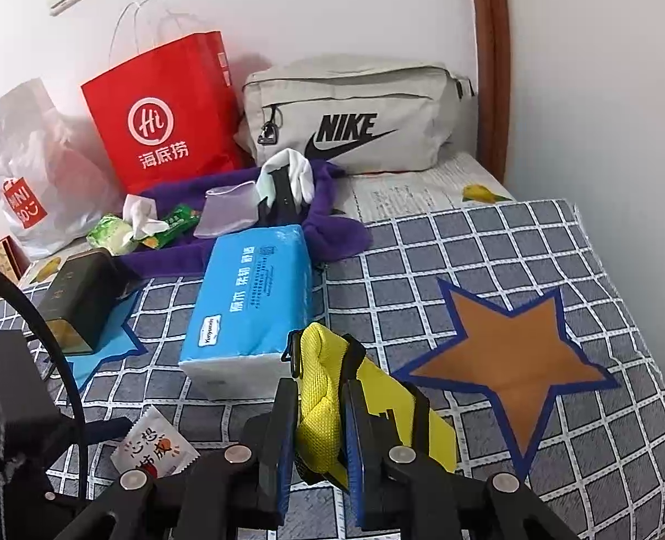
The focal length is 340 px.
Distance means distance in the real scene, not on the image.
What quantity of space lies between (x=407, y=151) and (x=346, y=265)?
25.9 centimetres

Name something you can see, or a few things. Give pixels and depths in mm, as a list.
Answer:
- yellow pouch (321, 397): 104 mm

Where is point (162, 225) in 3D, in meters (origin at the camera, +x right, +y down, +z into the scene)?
(-0.220, -0.063, 0.400)

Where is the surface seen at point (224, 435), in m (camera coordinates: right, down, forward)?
(-0.080, 0.122, 0.222)

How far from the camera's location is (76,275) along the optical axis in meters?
0.32

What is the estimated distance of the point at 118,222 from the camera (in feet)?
1.33

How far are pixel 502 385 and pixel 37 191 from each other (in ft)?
2.28

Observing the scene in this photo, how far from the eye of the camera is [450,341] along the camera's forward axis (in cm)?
26.4

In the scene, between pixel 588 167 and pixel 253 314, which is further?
pixel 588 167

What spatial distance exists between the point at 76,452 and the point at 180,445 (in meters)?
0.12

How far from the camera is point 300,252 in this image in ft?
0.99

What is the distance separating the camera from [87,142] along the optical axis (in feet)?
1.87

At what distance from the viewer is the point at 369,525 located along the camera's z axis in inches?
2.28

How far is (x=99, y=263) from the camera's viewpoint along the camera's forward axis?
0.34 m

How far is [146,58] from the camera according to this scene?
390 millimetres

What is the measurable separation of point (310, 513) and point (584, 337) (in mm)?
267

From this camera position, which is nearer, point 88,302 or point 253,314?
point 253,314

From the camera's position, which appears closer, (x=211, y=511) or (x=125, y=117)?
(x=211, y=511)
